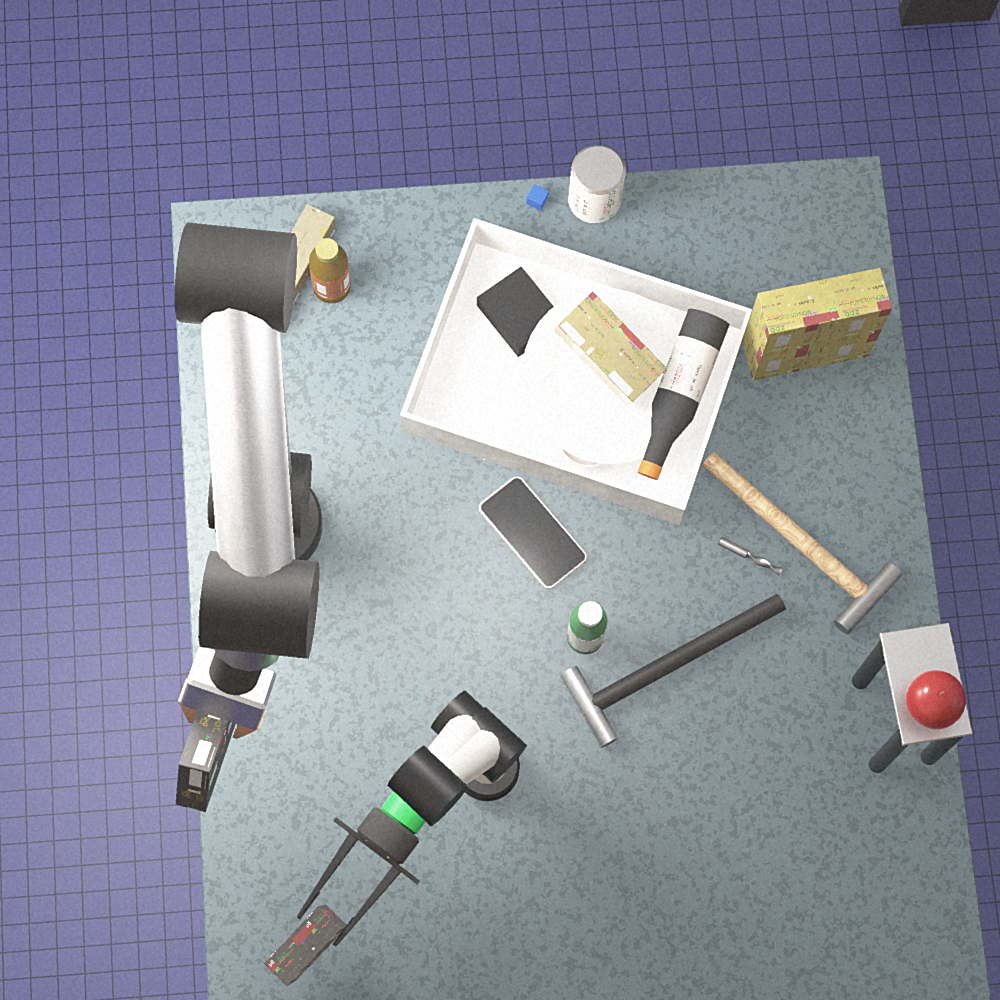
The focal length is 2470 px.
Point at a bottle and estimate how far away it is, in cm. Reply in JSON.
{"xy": [682, 385], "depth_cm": 329.6}
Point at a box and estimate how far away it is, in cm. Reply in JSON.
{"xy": [816, 323], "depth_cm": 323.6}
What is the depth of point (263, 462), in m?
2.69
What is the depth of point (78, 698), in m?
4.10
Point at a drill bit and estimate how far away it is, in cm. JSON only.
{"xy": [746, 554], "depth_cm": 333.4}
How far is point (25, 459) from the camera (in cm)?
421.4
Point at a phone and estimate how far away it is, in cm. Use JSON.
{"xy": [532, 532], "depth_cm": 334.0}
